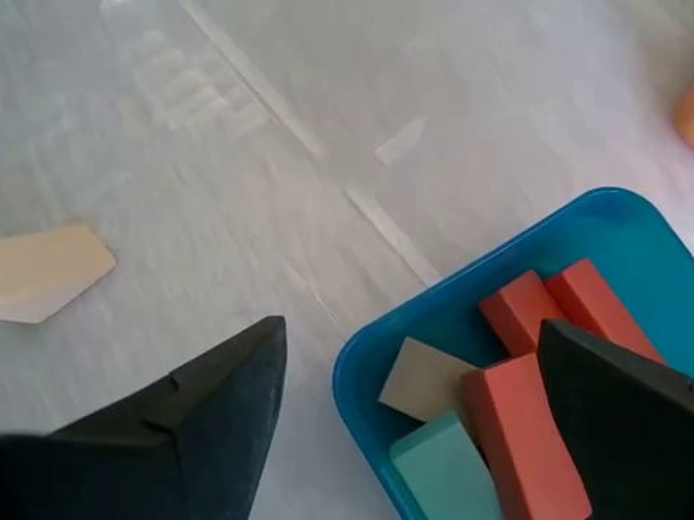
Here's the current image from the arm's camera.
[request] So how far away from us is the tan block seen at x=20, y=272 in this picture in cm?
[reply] 19.6 centimetres
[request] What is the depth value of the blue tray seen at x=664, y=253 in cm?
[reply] 16.0 centimetres
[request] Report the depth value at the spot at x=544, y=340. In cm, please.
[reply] 10.7 centimetres
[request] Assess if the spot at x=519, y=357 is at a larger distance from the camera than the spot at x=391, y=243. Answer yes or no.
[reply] No
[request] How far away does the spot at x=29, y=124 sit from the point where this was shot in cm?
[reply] 24.2 centimetres
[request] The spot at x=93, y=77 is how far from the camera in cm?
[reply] 24.8 centimetres
